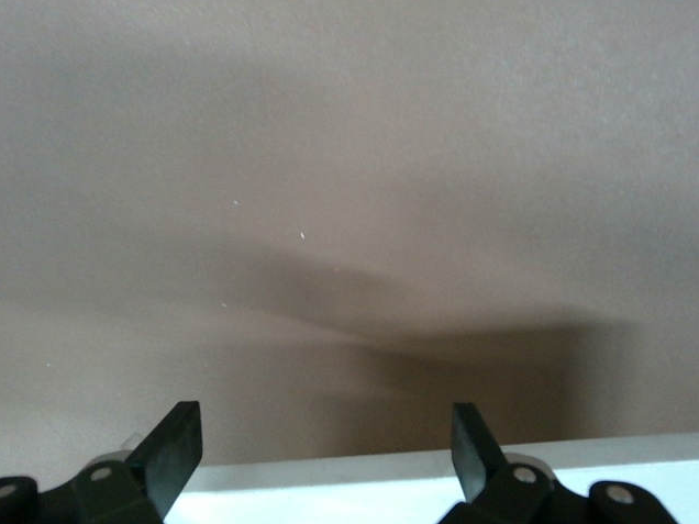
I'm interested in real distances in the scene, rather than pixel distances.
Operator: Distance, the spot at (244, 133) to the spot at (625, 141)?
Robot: Around 0.169 m.
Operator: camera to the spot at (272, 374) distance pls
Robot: Maybe 0.242 m.
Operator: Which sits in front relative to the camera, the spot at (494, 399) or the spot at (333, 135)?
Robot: the spot at (333, 135)
